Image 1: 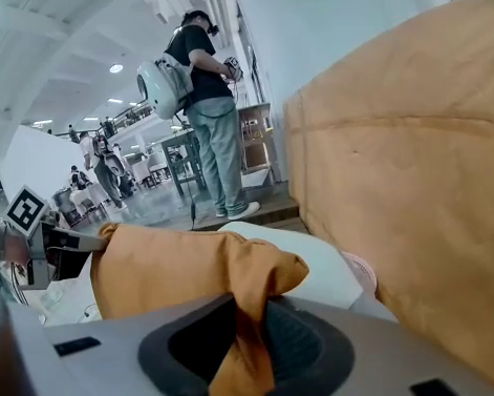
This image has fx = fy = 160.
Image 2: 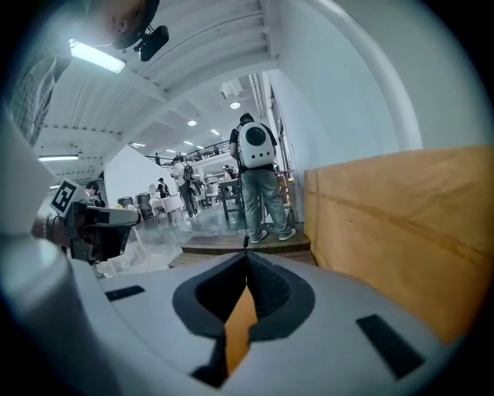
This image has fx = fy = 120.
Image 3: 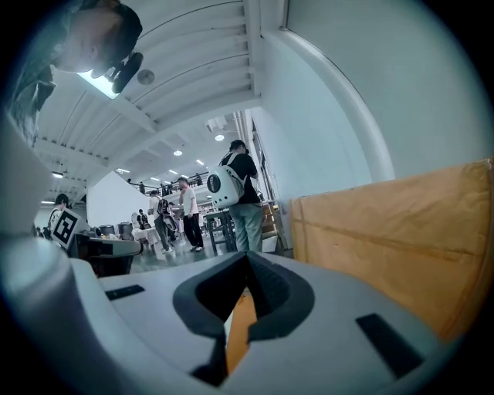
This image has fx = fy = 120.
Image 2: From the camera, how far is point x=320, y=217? About 3.1 feet from the camera.
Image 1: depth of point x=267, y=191 I'd say 5.0 feet.
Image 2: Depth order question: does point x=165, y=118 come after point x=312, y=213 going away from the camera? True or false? True.
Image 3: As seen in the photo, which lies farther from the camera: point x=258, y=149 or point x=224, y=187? Point x=258, y=149 is further away.
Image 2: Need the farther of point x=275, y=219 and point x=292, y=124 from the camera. Point x=292, y=124, it's more distant.
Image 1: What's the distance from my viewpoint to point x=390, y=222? The depth is 1.2 feet.
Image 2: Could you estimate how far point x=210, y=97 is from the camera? Roughly 14.1 feet from the viewpoint.
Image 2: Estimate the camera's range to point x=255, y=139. Maybe 3.3 feet.
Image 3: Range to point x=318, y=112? About 1.8 feet.
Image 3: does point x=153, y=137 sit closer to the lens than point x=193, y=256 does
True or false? True.
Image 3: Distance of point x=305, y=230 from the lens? About 3.4 feet.
